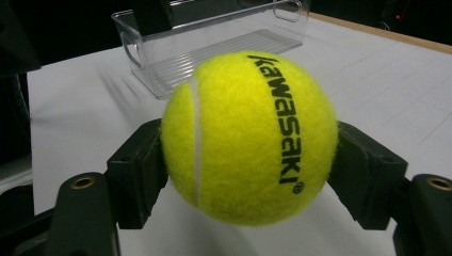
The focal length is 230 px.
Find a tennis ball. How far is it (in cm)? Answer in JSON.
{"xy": [249, 123], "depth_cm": 6.2}
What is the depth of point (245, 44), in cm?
29.2
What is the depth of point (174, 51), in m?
0.24
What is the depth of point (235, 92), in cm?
6.5
